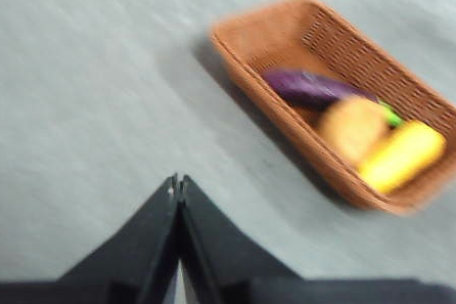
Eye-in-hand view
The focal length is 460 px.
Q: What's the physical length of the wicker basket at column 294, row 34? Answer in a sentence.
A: The real-world length of the wicker basket at column 294, row 34 comes to approximately 29.5 centimeters.
